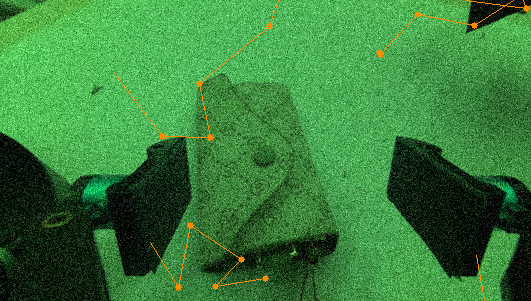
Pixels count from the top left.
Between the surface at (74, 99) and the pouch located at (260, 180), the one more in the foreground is the pouch located at (260, 180).
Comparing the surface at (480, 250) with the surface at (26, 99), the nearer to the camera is the surface at (480, 250).
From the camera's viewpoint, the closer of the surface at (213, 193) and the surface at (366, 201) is the surface at (213, 193).
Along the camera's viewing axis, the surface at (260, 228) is 10.3cm out.
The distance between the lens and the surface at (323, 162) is 16.3cm.
